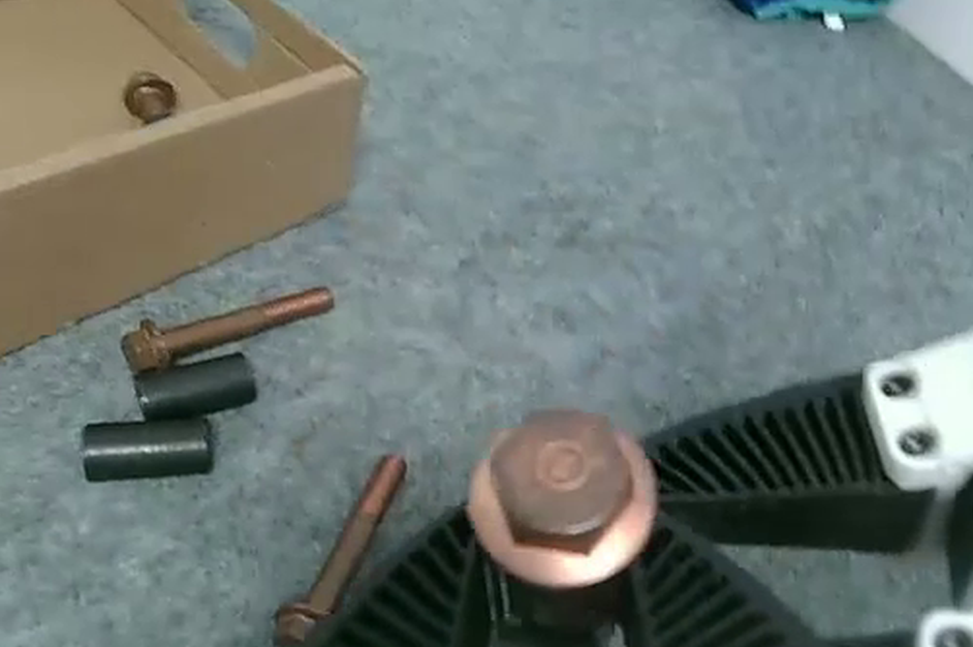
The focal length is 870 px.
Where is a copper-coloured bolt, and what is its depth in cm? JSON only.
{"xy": [367, 522], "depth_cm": 28.2}
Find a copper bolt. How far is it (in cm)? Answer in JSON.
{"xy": [152, 347], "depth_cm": 28.9}
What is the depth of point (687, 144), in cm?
49.4
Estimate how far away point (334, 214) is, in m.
0.374
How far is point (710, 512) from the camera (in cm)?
14.2
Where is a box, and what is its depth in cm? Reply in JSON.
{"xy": [113, 206], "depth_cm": 27.9}
